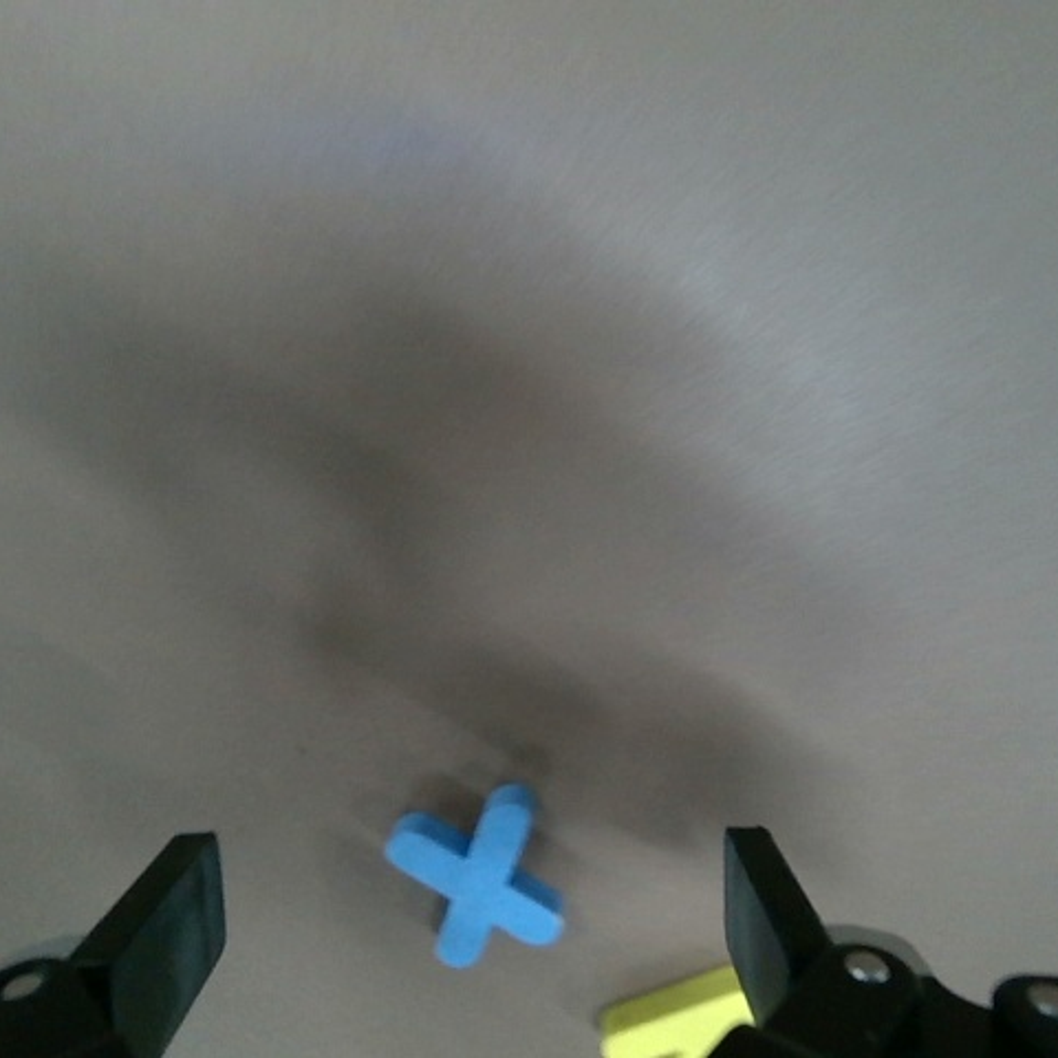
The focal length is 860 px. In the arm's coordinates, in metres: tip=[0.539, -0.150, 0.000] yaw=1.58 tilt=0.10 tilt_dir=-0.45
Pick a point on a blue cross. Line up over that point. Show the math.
Blue cross: at (477, 884)
Where the gripper would land: (477, 834)
Gap right in the image ~ 0.000 m
Gap up in the image ~ -0.011 m
Image right, in the arm's axes = (cos(yaw), sin(yaw)) = (cos(1.58), sin(1.58)) = (-0.009, 1.000)
Image up, in the arm's axes = (-sin(yaw), cos(yaw)) = (-1.000, -0.009)
Move = gap right * image right + gap up * image up = 0.000 * (-0.009, 1.000) + (-0.011) * (-1.000, -0.009) = (0.011, 0.000) m
New position = tip + move = (0.539, -0.150) + (0.011, 0.000) = (0.550, -0.150) m
Distance to move = sqrt(0.011**2 + 0.000**2) = 0.011 m
Lined up to begin with (within 0.02 m)? 0.011 < 0.02, so yes
